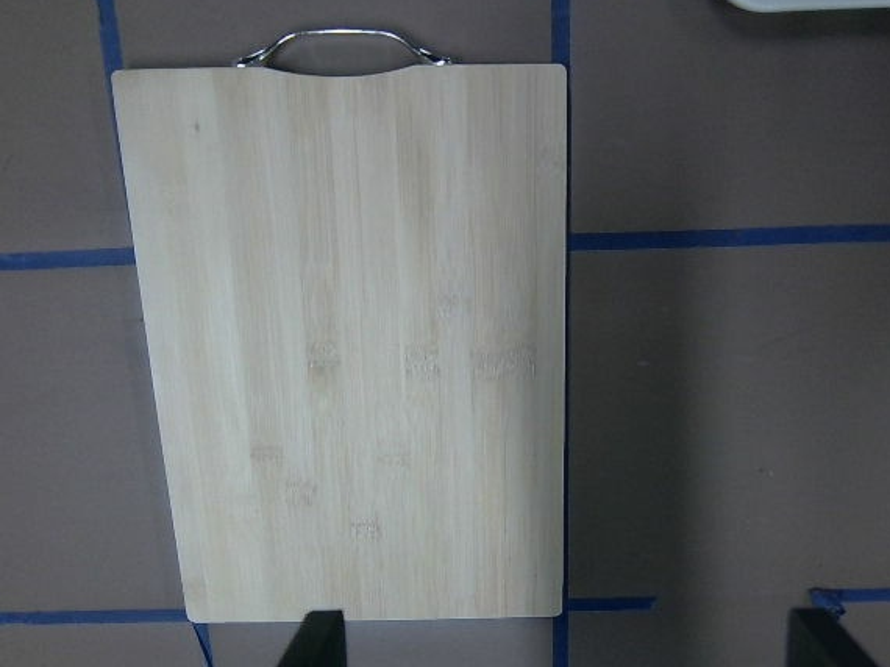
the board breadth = 24.1 cm
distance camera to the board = 40.3 cm
